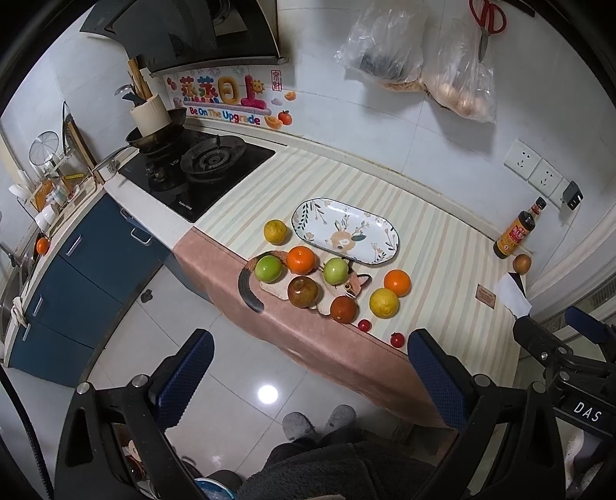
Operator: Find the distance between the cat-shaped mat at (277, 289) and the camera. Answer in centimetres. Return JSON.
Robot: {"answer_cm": 52.9}
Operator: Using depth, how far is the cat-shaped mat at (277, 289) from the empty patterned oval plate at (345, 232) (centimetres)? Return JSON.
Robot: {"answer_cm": 22.7}
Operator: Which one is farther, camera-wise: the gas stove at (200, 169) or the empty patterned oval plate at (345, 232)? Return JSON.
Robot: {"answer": "gas stove"}
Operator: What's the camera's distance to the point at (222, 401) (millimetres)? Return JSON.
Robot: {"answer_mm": 1039}
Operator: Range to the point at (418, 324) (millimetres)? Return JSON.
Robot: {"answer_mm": 485}
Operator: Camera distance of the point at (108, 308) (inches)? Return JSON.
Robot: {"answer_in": 42.0}
